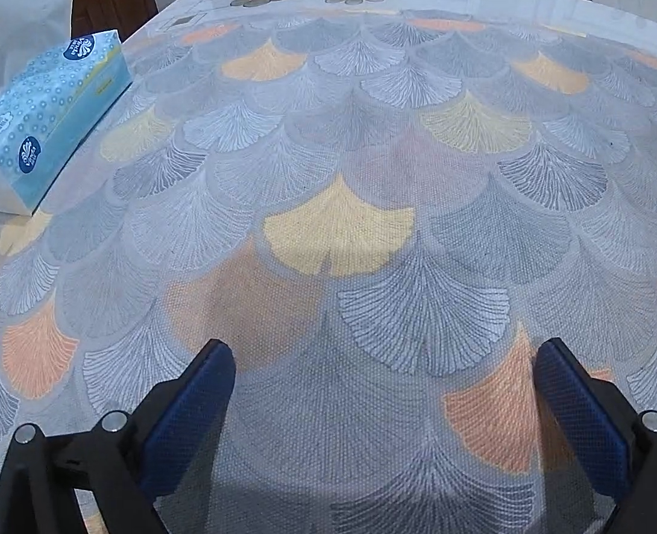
1. What depth does the camera see point <334, 11> at in millimetres?
roughly 279 millimetres
2. which is nearer, point <115, 93> or point <343, 525>
point <343, 525>
3. Identify the one closer to the camera: point <437, 450> or point <282, 331>.
point <437, 450>
4. Distance between point <334, 11> and point <282, 331> please
Report lengths in millimetres.
roughly 297 millimetres
5. How long would a straight line from point <343, 525> to point <497, 67> be in millimetres?
roughly 242 millimetres
6. So how far away from us is point <468, 67> in this picture in millimetres?
roughly 189 millimetres
7. quick q: point <497, 67> under 100 millimetres from the cam? Answer yes or no.
no
8. Give the 3D distance separating point <468, 67> and point <115, 93>. Report lengths in millimetres.
roughly 244 millimetres
